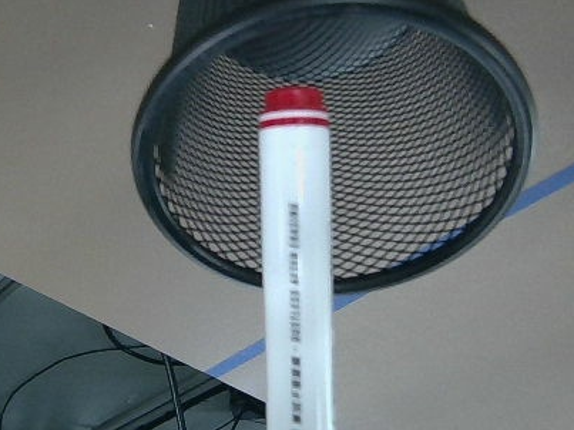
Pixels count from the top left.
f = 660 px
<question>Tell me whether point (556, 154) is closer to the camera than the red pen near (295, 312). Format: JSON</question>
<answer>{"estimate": false}</answer>
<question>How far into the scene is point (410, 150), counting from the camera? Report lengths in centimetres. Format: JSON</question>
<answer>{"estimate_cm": 20.1}</answer>
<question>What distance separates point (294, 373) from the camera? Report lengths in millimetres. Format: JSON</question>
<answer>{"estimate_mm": 119}</answer>
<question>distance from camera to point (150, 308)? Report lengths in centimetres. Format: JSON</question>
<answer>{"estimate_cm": 36.9}</answer>
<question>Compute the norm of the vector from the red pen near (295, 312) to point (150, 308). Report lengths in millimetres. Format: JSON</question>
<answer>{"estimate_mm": 266}</answer>
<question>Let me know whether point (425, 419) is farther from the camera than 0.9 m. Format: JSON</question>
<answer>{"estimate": false}</answer>
